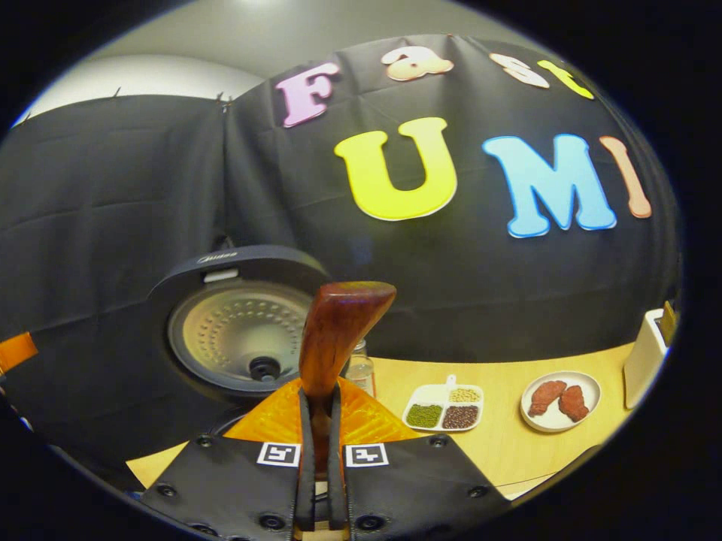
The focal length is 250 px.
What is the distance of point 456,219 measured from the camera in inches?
23.05

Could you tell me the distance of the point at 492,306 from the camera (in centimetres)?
57.8

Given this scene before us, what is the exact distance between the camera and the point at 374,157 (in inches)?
24.82

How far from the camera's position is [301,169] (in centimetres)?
73.1

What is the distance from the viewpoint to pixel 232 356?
0.23 meters

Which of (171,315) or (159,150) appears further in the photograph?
(159,150)

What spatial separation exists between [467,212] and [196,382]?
2.212 ft

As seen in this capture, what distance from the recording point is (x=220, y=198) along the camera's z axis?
0.86m

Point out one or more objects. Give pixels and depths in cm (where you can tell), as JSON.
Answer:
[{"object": "white divided tray", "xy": [444, 409], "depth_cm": 39.5}, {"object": "plate", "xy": [559, 401]}, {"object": "white holder", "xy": [644, 369]}, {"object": "cooker lid", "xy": [238, 330], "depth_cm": 22.3}, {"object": "table", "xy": [509, 442]}, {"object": "spoon", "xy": [336, 330], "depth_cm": 8.8}]

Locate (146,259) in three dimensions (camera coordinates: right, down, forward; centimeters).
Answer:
(-71.9, -4.9, 57.3)

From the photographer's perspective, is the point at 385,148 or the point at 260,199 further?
the point at 260,199

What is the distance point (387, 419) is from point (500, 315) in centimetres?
61.4

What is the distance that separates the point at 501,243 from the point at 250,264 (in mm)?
593

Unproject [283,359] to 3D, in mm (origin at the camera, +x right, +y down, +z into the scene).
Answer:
(-89, 122, 260)

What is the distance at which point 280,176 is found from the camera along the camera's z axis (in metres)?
0.77

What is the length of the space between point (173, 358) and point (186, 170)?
0.96m

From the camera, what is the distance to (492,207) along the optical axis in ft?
1.78

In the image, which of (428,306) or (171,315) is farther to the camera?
(428,306)
